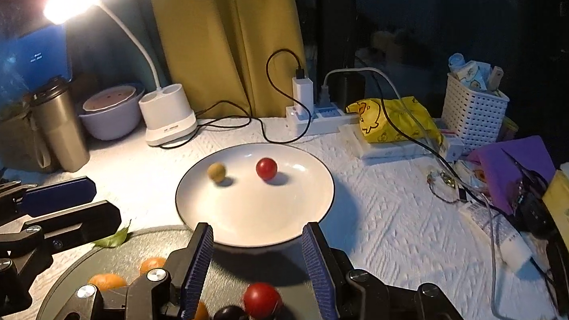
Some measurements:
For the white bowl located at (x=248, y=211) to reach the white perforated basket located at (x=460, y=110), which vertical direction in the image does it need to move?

Up

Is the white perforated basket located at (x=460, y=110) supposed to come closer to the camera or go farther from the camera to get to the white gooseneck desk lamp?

Farther

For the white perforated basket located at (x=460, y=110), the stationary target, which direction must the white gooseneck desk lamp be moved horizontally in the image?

Right

